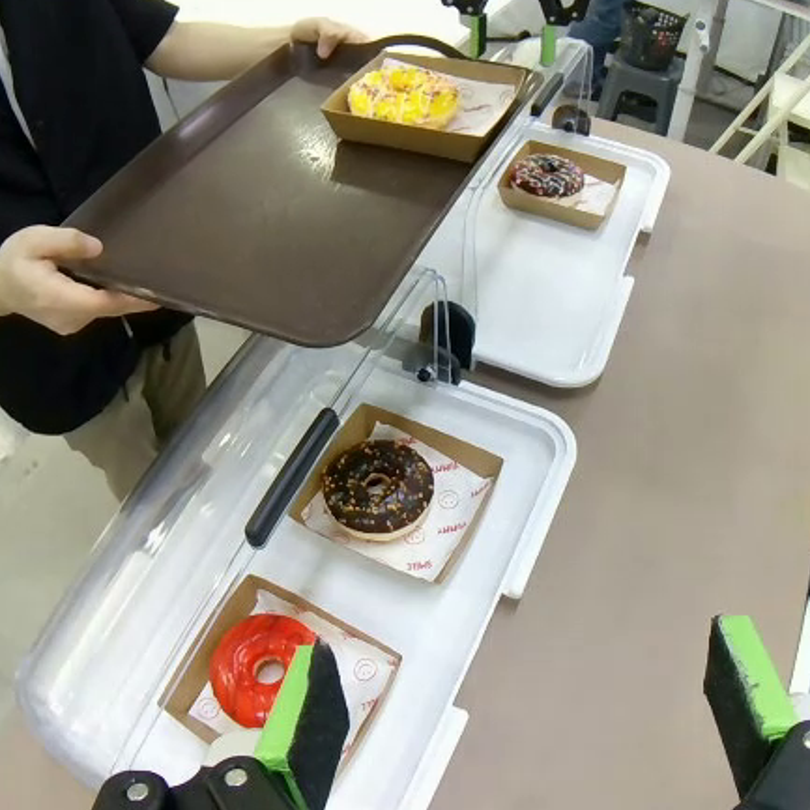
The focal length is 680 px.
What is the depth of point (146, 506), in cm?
53.5
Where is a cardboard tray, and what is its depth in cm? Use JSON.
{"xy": [358, 427], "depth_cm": 59.9}
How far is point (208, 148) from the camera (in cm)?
53.0
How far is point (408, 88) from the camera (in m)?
0.52
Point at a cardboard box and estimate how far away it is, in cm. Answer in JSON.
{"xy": [603, 169], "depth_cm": 85.2}
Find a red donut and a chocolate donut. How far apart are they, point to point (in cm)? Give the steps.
Red donut: pixel (259, 640), depth ≈ 48.3 cm
Chocolate donut: pixel (378, 487), depth ≈ 56.5 cm
Gap in the image plane ≈ 14.0 cm
Depth gap = 56.5 − 48.3 = 8.2 cm
Total distance = √(gap in the image plane² + depth gap²) = √(14.0² + 8.2²) = 16.2 cm
